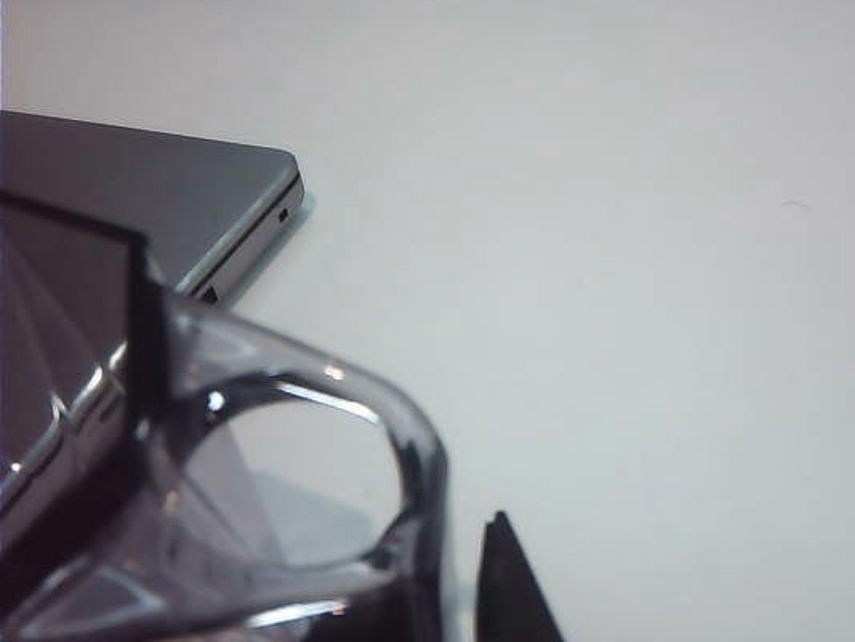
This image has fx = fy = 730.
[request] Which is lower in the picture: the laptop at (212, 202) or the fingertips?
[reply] In the picture, the fingertips appear lower than the laptop at (212, 202).
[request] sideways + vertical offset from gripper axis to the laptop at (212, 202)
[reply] The in-plane displacement from the gripper axis to the laptop at (212, 202) amounts to 9.5 centimetres to the left and 2.7 centimetres down.
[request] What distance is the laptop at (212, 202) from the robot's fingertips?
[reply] The distance separating the laptop at (212, 202) from the fingertips is 17.7 centimetres.
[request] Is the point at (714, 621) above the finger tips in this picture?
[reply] No.
